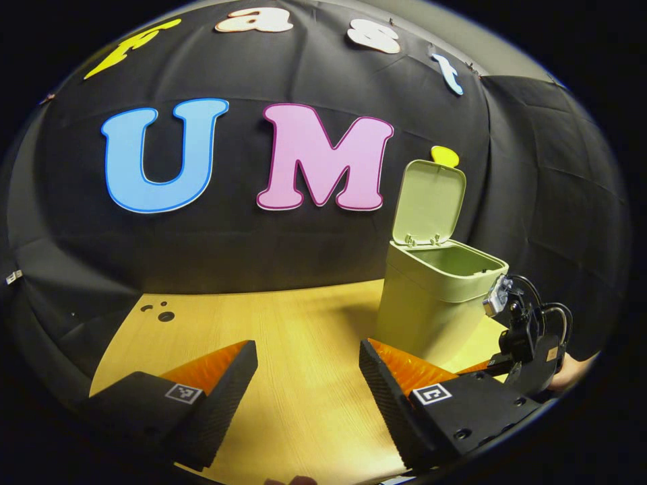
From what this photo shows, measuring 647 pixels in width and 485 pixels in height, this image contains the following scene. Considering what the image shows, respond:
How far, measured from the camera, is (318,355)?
1.375 ft

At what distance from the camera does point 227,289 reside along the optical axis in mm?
581

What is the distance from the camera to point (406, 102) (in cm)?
49.3

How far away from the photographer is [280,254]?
576 millimetres

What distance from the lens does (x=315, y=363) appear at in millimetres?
393

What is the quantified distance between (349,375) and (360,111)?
71.2cm

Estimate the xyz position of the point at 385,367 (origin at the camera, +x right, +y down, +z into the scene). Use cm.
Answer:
(3.7, 8.0, 10.1)

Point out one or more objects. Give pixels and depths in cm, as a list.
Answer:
- green bin (436,303): 28.5 cm
- bare wooden tabletop (305,316): 55.5 cm

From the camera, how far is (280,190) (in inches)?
19.37

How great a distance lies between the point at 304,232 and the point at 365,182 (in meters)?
0.227

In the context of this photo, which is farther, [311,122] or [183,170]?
[311,122]

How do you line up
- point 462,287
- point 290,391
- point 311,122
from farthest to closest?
point 311,122 > point 290,391 > point 462,287

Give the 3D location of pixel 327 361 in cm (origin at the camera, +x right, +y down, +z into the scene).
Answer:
(1.3, 29.1, 40.1)

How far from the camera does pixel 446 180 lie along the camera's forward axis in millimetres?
413

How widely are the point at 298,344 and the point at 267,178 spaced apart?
0.447 metres

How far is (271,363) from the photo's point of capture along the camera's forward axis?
381 millimetres

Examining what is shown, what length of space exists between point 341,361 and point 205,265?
0.441m

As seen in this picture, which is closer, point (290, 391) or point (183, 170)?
point (290, 391)
